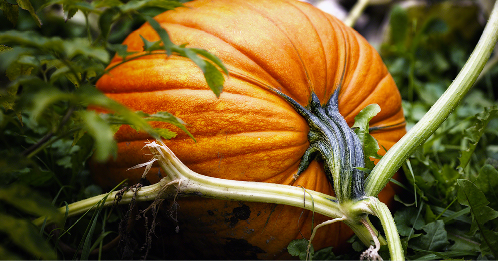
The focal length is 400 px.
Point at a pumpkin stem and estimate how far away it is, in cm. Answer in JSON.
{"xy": [332, 146], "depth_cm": 37.6}
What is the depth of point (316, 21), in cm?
43.7
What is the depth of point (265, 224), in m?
0.382
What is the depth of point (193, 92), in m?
0.378
